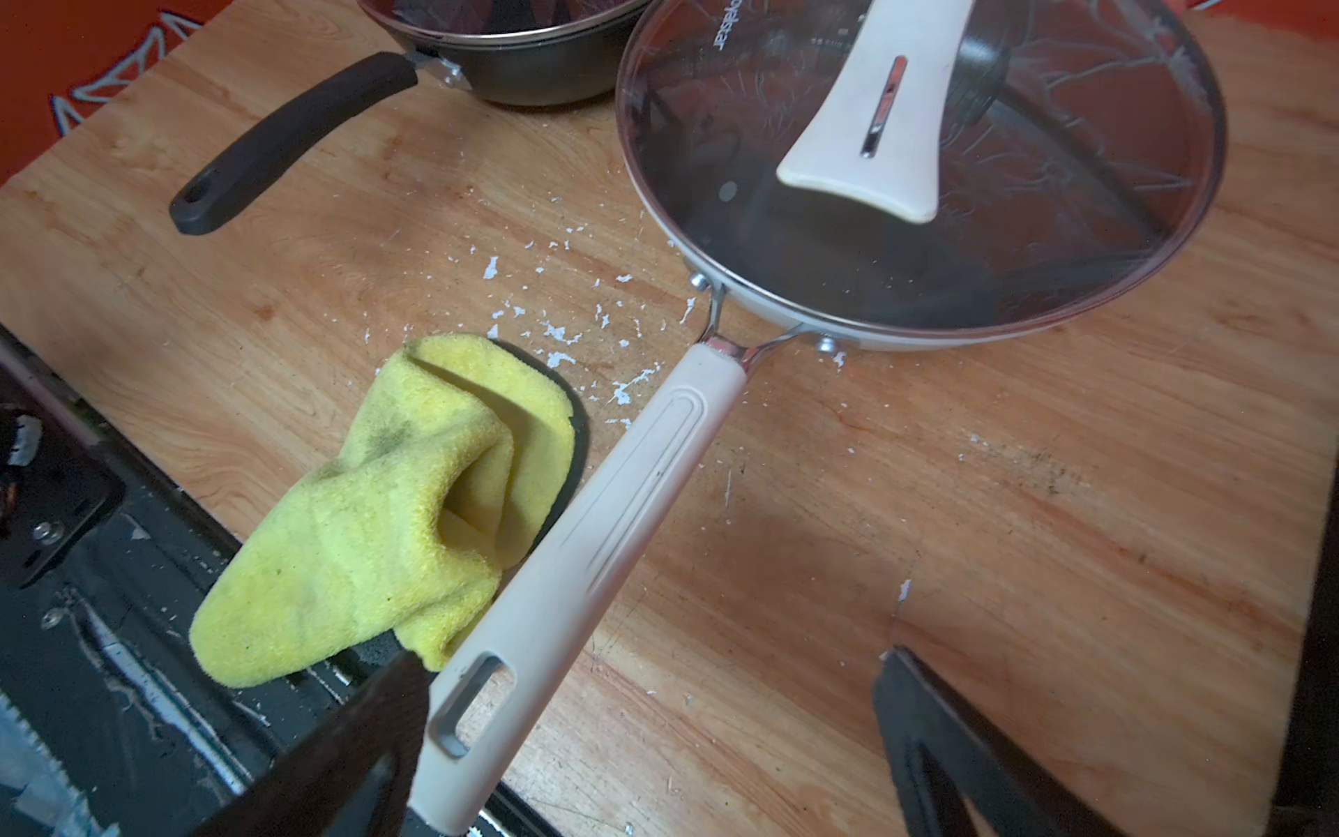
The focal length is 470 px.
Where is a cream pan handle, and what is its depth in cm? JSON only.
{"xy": [537, 626], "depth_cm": 14.6}
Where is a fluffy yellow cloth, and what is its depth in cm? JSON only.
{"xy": [388, 545], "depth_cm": 21.6}
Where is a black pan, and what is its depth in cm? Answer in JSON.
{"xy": [527, 54], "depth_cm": 31.9}
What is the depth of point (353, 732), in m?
0.075
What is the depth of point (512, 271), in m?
0.350
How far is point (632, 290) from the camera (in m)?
0.336
